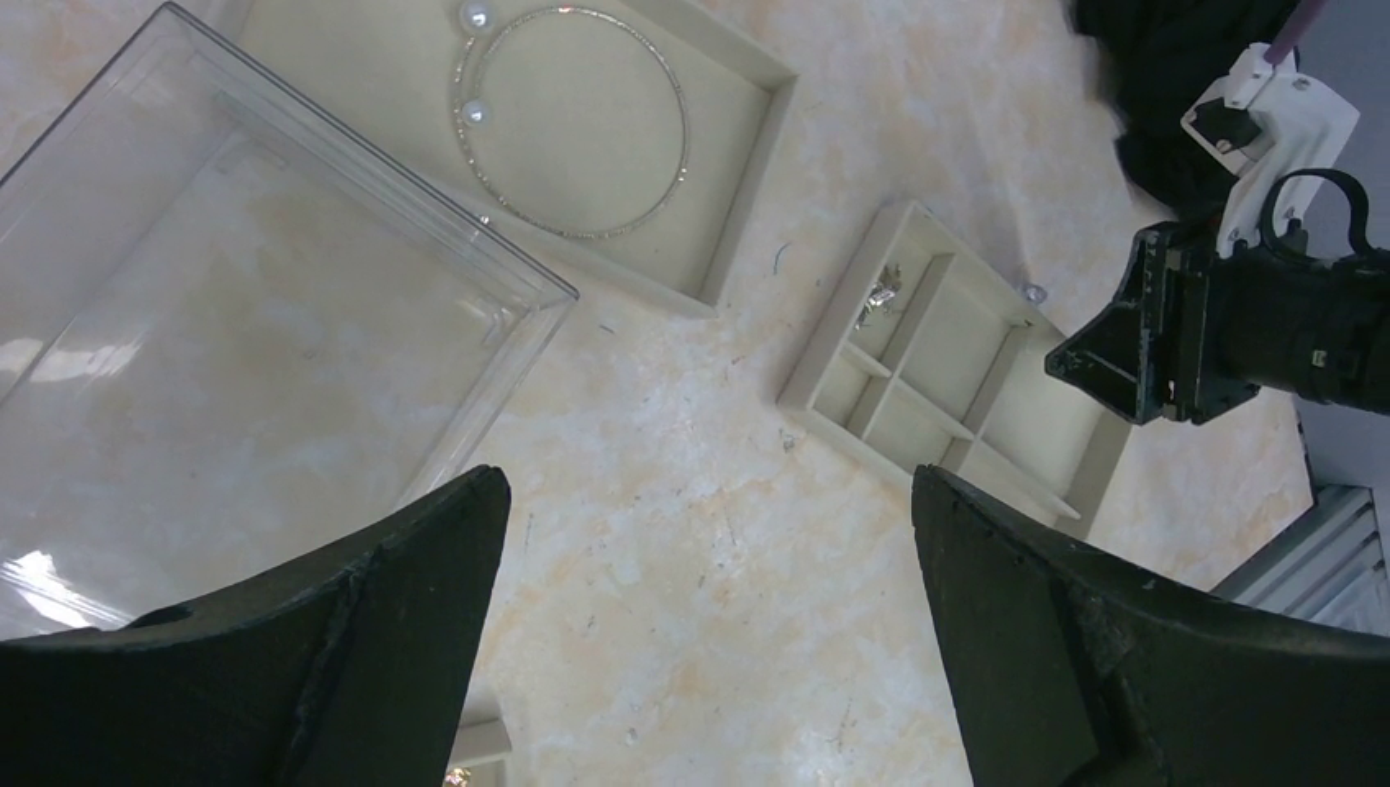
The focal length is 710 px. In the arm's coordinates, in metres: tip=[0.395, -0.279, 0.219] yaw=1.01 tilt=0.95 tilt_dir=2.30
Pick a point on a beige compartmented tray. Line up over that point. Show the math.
Beige compartmented tray: pixel (923, 389)
Going straight down, the gripper lands at: (548, 444)
Offset right in the image ≈ 0.223 m
Offset up in the image ≈ 0.030 m
Image right, in the arm's axes = (cos(yaw), sin(yaw)) = (cos(1.01), sin(1.01)) = (0.532, 0.847)
Image up, in the arm's axes = (-sin(yaw), cos(yaw)) = (-0.847, 0.532)
Move = offset right × image right + offset up × image up = 0.223 × (0.532, 0.847) + 0.030 × (-0.847, 0.532) = (0.093, 0.205) m
New position = tip + move = (0.395, -0.279) + (0.093, 0.205) = (0.488, -0.074) m
Length of the move = √(0.093² + 0.205²) = 0.225 m
Lined up before moving (within 0.02 m)? 0.225 ≥ 0.02, so no
